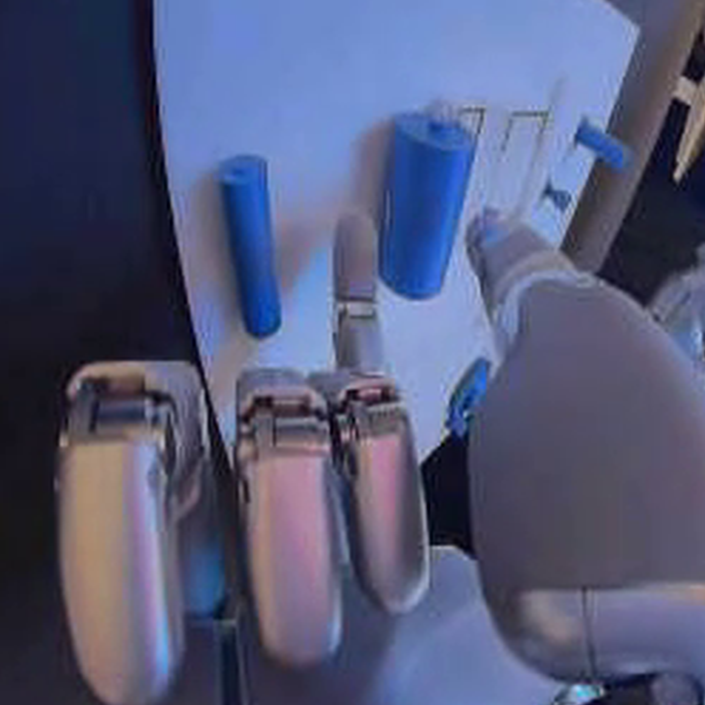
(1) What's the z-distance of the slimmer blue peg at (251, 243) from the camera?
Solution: Approximately 114 mm
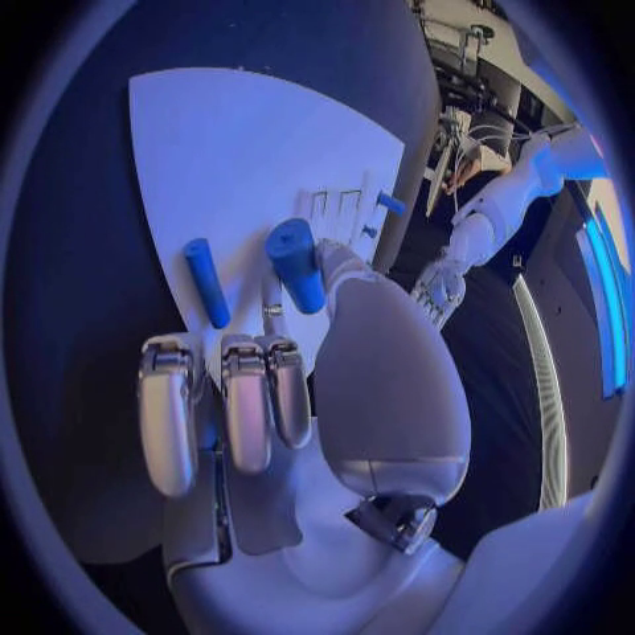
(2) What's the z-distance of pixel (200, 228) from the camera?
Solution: Approximately 87 mm
